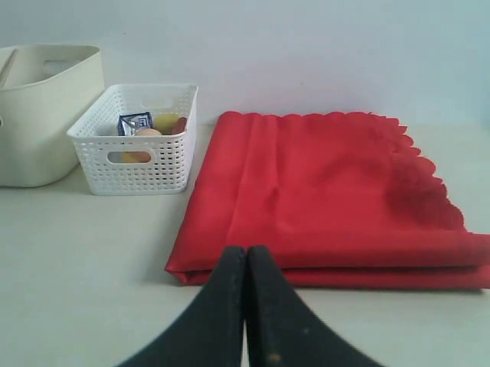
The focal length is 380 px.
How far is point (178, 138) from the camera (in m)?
0.460
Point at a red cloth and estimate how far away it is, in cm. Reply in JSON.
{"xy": [329, 190], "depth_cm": 48.6}
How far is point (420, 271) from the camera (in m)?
0.361
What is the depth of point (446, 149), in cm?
61.6
